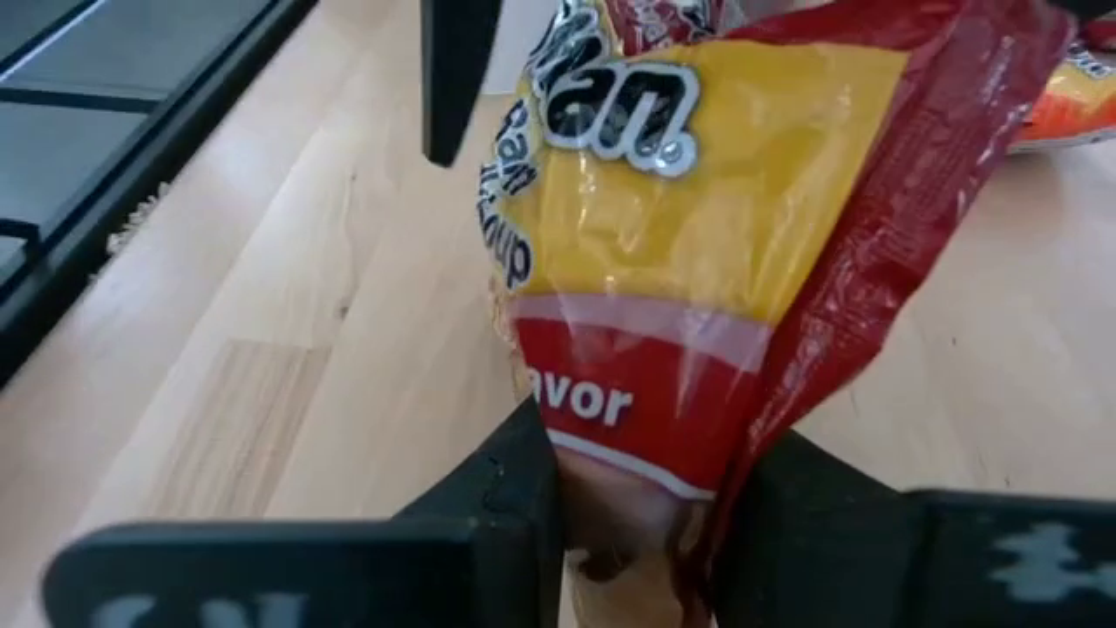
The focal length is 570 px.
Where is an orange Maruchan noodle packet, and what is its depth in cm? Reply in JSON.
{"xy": [734, 175], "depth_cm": 6.5}
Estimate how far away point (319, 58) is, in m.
0.288
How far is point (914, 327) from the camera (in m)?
0.187
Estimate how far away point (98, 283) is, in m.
0.192
